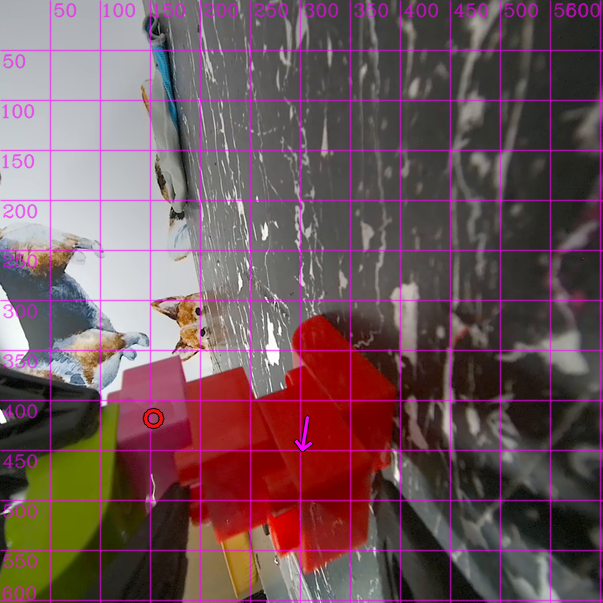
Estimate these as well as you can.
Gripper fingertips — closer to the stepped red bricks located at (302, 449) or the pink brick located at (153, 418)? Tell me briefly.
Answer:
It's the stepped red bricks that's closer.
